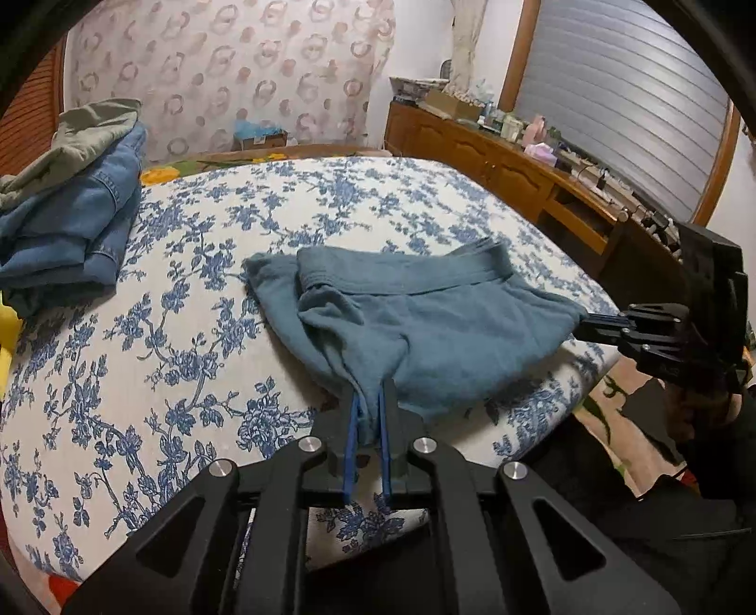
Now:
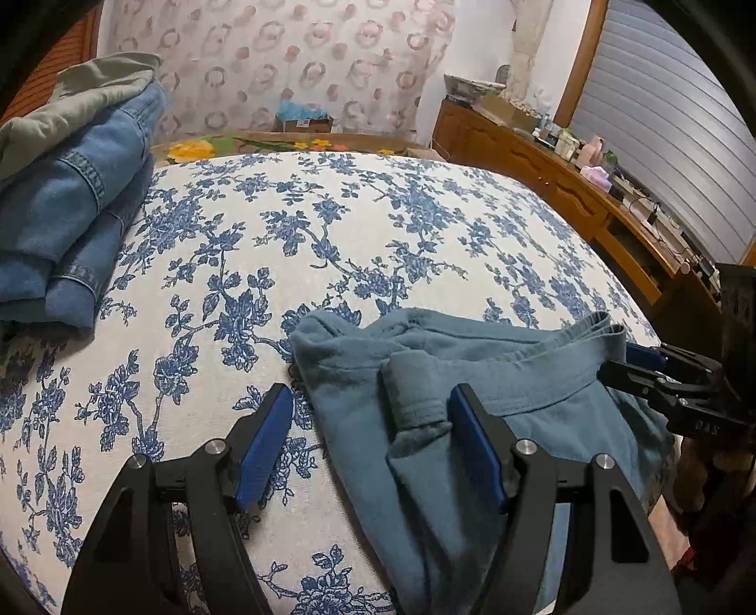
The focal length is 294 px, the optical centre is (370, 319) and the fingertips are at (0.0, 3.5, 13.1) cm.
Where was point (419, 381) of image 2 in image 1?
[313, 261]
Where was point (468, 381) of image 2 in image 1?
[352, 270]
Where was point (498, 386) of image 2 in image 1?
[378, 277]
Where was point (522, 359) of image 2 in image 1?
[401, 265]
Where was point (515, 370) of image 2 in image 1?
[394, 269]
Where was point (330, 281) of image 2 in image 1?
[272, 241]
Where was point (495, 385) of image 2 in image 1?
[375, 276]
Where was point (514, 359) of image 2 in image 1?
[393, 264]
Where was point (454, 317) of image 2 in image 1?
[354, 251]
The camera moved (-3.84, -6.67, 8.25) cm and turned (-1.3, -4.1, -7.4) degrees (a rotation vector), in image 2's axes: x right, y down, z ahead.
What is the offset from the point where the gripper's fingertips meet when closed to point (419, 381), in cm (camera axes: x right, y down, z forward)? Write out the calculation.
Same point in image 1: (313, 261)
Lens distortion: small
With the camera's turn undone = (313, 261) rotated by (1.3, 4.1, 7.4) degrees = (343, 249)
Disparity in y = 249 - 381 = -132 px
Pixels from centre = 249 - 319 = -70 px
Depth = (focal length × move down - pixels from centre × move ahead) / disparity = (294 × (-6.67) - (-70) × 8.25) / (-132) = (-1960.98 - (-577.5)) / (-132) = -1383.48 / (-132) = 10.5 cm
Right of the camera = (x - centre x) × depth / focal length = (419 - 370) × 10.5 / 294 = 1.8 cm
Down from the camera = (y - centre y) × depth / focal length = (381 - 319) × 10.5 / 294 = 2.2 cm
From the fingertips = (right, down, depth) - fingertips = (1.8, 2.2, 10.5) - (0.0, 3.5, 13.1) = (1.8, -1.3, -2.6) cm
Between the fingers? no
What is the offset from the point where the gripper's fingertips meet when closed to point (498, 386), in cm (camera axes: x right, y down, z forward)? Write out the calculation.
Same point in image 1: (378, 277)
Lens distortion: small
With the camera's turn undone = (378, 277) rotated by (1.3, 4.1, 7.4) degrees = (405, 273)
Disparity in y = 273 - 386 = -113 px
Pixels from centre = 273 - 319 = -46 px
Depth = (focal length × move down - pixels from centre × move ahead) / disparity = (294 × (-6.67) - (-46) × 8.25) / (-113) = (-1960.98 - (-379.5)) / (-113) = -1581.48 / (-113) = 14.0 cm
Right of the camera ≈ 6.7 cm
Down from the camera ≈ 3.5 cm
From the fingertips = (right, down, depth) - fingertips = (6.7, 3.5, 14.0) - (0.0, 3.5, 13.1) = (6.7, 0.0, 0.9) cm
Between the fingers? no
